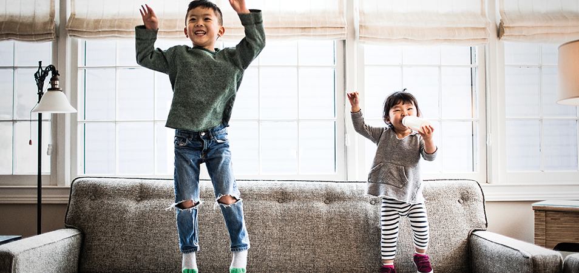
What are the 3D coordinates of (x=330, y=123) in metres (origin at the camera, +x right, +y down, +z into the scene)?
(0.26, -0.08, 2.37)

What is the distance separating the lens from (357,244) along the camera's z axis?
1.73 metres

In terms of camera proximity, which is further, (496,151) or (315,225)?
(496,151)

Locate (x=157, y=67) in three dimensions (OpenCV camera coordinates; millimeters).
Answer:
(-488, -257, 1366)

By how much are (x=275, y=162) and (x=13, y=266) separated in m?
1.40

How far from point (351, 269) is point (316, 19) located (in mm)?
1426

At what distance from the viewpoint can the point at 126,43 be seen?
2.37 m

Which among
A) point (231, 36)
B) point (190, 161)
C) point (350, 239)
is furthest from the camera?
point (231, 36)

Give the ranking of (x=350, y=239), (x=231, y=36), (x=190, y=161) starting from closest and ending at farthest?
(x=190, y=161) < (x=350, y=239) < (x=231, y=36)

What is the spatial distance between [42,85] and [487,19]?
2.66 m

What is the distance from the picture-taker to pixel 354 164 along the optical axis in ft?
7.50

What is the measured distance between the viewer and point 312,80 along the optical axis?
237cm

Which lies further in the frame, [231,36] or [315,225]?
[231,36]

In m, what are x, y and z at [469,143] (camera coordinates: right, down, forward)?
(1.16, 0.04, 2.38)

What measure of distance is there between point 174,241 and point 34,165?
1.30 meters

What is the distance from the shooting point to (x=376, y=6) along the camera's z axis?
7.47 ft

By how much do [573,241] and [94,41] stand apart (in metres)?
2.96

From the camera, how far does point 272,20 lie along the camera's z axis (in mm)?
2238

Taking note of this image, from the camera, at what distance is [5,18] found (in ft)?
7.57

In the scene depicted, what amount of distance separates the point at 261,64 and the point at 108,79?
0.99 m

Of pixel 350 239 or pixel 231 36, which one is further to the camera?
pixel 231 36

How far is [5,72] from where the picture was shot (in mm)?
2395

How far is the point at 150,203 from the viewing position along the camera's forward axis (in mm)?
1822
